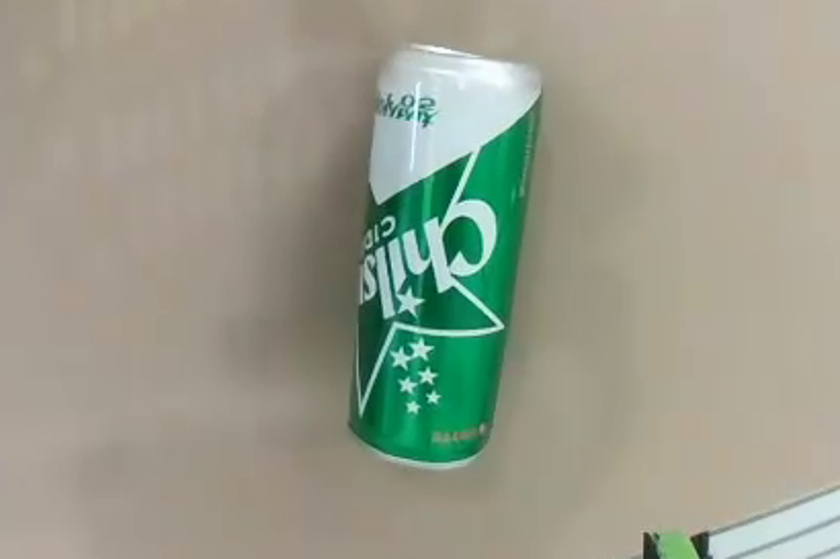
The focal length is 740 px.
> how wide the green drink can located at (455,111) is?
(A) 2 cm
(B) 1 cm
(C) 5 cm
C
